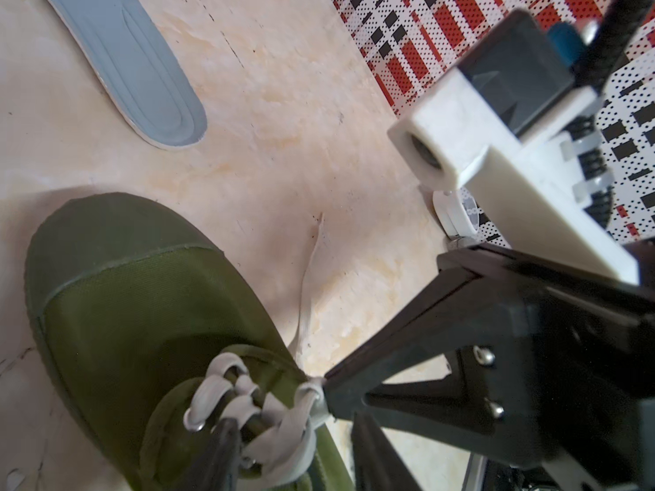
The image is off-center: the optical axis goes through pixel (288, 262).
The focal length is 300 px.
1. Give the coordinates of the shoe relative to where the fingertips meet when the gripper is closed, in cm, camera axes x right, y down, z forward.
(-7.0, -3.4, 4.0)
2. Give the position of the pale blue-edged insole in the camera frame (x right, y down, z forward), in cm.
(-12.3, -14.6, 21.8)
